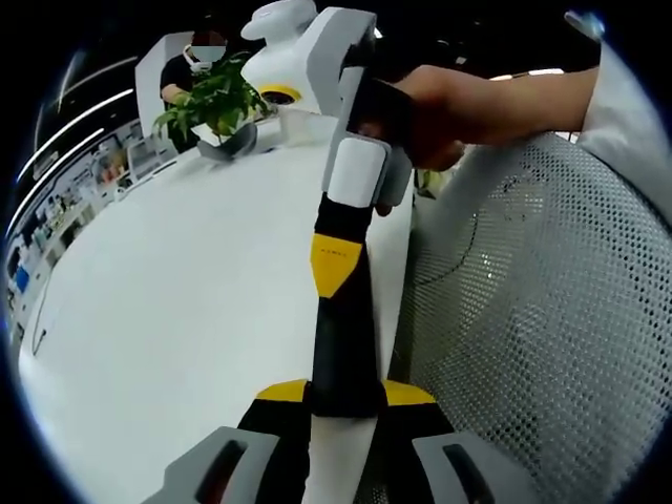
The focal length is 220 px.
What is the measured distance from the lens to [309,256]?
208mm

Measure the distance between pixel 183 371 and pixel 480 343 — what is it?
0.686ft

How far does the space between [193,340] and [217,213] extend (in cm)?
20.3

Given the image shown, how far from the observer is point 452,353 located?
0.423ft

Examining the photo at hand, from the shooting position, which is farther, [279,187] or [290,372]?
[279,187]

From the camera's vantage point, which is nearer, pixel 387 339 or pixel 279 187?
pixel 387 339

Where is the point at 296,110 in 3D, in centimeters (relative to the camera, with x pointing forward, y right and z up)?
(43.2, -12.5, 39.1)

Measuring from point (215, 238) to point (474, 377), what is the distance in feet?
0.940

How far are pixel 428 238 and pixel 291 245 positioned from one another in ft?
0.447

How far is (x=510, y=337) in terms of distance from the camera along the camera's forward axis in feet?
0.306

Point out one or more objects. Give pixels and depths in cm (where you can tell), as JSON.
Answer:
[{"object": "potted plant", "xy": [215, 99]}, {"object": "white cup", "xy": [301, 113]}, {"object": "white table", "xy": [179, 306], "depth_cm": 16.4}, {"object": "slim black remote", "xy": [341, 352], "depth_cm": 12.5}]

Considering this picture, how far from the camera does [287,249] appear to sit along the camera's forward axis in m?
0.216

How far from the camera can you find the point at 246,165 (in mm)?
425

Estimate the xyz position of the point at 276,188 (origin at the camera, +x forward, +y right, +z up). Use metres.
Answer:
(0.320, -0.112, 0.128)

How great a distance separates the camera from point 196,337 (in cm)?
14.4

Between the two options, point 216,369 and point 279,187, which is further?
point 279,187

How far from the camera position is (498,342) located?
0.328 ft

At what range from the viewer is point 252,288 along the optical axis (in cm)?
18.1
